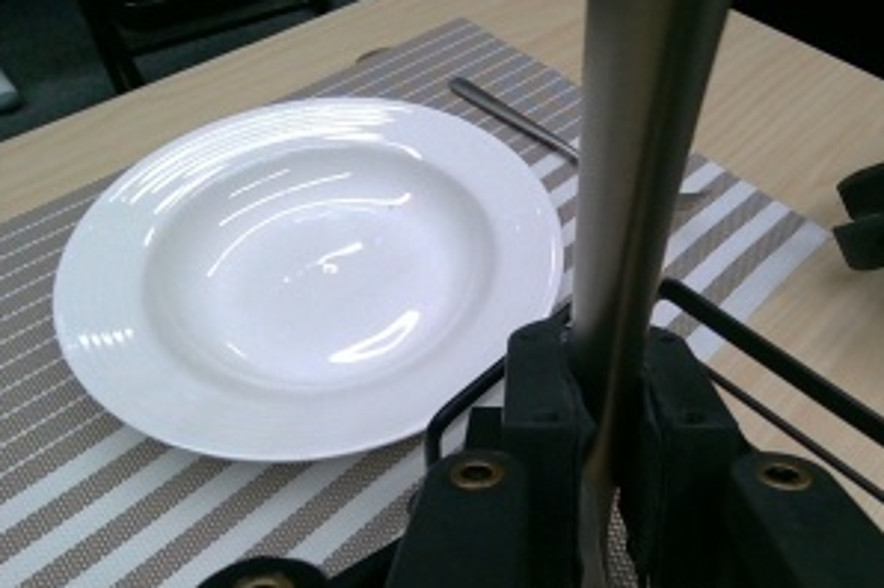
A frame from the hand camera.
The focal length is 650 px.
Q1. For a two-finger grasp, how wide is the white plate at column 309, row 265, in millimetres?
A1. 205 millimetres

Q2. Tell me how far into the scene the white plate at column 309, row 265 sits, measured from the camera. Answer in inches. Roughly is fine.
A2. 12 inches

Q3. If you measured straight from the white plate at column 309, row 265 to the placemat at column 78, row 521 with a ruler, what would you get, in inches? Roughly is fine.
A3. 5 inches

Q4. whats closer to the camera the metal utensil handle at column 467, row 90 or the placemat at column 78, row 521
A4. the placemat

